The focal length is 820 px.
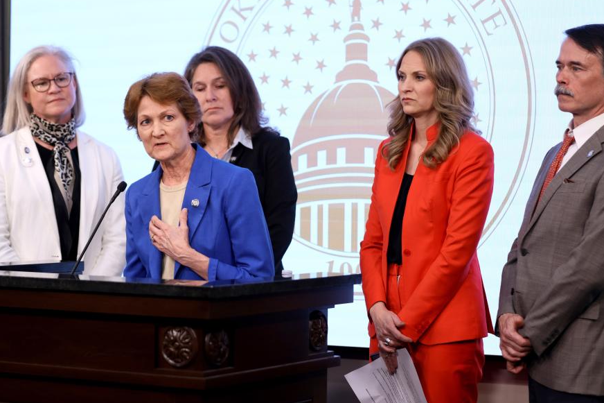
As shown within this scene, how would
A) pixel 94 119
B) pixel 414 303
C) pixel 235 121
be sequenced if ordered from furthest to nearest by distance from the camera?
1. pixel 94 119
2. pixel 235 121
3. pixel 414 303

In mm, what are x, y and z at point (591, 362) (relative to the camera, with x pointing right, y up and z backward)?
(803, -445, -2265)

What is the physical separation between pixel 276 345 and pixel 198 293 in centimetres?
31

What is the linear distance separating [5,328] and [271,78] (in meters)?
2.17

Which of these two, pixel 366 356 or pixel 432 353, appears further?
pixel 366 356

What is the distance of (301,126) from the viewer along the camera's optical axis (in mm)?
3961

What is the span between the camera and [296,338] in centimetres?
218

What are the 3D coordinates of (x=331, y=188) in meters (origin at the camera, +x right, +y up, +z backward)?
(0.14, 0.06, -3.90)

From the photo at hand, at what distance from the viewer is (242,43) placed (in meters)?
4.12

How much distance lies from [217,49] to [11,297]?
4.86ft

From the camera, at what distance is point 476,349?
8.27ft

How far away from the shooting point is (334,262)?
3884 millimetres

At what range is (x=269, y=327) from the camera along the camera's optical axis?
209 centimetres

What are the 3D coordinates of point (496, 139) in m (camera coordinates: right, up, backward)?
(0.84, 0.27, -3.55)

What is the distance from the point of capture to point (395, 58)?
3764 mm

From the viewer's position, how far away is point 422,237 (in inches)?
99.9

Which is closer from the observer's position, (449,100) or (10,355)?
(10,355)

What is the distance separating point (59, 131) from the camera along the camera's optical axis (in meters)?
3.47

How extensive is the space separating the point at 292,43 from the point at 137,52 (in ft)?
3.20

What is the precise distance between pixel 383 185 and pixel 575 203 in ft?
2.05

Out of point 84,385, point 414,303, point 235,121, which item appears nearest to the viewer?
point 84,385

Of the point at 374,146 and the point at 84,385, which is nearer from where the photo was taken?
the point at 84,385

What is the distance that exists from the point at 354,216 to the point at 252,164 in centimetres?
82
